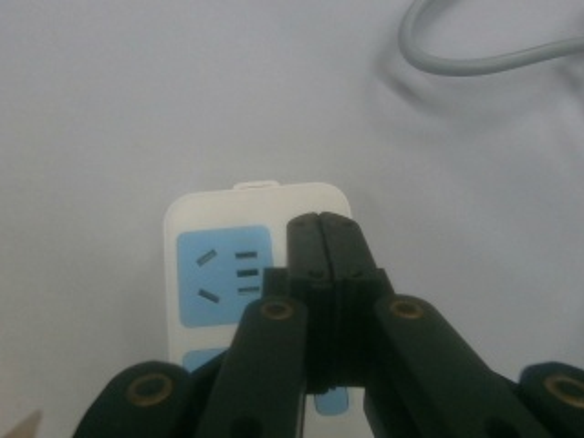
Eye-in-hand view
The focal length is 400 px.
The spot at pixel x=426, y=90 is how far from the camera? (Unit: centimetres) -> 19.7 centimetres
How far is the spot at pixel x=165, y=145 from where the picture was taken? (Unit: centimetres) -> 18.3 centimetres
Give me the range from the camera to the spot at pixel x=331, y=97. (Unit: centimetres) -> 19.3 centimetres
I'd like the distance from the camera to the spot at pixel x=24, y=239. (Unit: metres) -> 0.170 metres
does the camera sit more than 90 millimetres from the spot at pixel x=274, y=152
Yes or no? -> yes
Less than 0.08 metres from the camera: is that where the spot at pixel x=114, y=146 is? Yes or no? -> no
